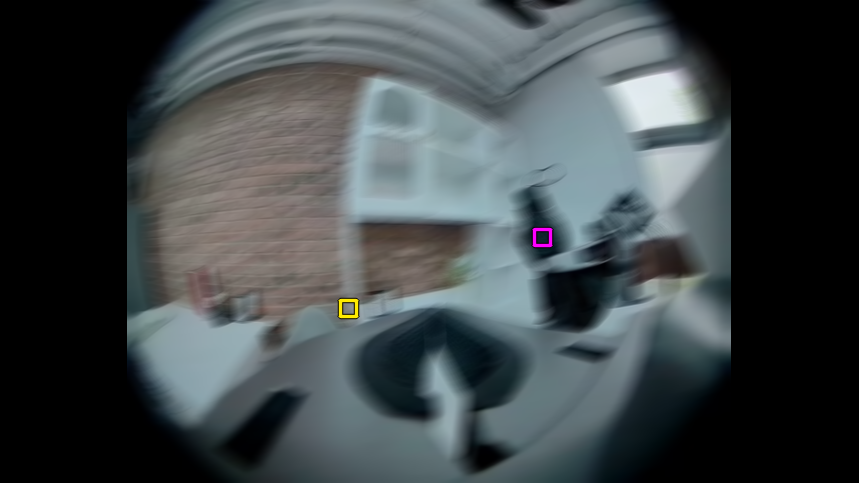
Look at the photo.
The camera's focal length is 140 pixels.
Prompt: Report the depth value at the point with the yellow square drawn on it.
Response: roughly 69 centimeters

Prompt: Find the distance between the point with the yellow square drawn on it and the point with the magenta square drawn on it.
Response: roughly 90 centimeters

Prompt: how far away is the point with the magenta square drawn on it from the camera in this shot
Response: roughly 19 centimeters

